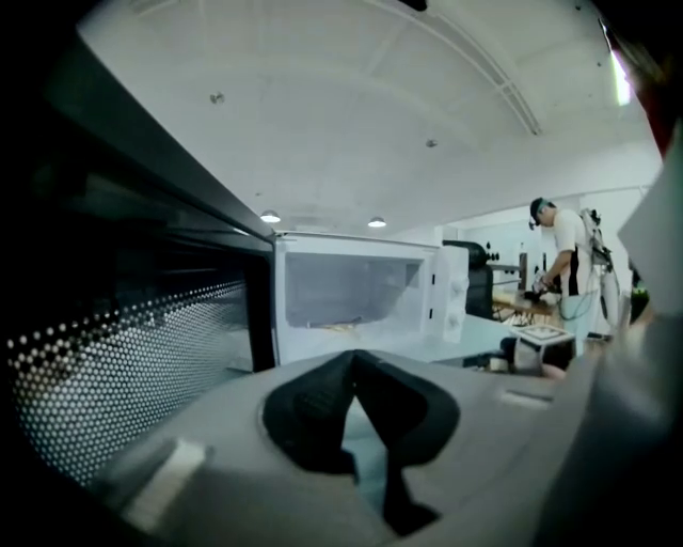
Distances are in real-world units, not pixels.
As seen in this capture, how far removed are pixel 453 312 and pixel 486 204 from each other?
3500 millimetres

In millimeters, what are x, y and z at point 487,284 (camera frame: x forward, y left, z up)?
(938, -987, -92)

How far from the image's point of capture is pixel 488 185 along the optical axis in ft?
7.51

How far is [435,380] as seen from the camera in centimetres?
6.0

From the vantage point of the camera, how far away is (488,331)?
17.82 inches

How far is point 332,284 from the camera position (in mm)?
582

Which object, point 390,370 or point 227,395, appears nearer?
point 227,395

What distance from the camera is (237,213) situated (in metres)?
0.10

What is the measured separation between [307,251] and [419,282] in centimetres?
26.4

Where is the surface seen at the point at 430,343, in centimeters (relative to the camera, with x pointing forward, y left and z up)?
(35.3, -20.3, -17.6)

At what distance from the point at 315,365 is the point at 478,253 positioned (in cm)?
125.6

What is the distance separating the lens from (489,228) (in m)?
3.70

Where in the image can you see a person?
(561, 262)

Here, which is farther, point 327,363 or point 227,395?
point 327,363

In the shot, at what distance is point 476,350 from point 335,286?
489 mm

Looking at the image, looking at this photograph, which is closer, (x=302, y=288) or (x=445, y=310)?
(x=445, y=310)

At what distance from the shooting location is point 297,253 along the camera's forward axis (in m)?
0.26

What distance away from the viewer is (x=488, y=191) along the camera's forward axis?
232.9cm
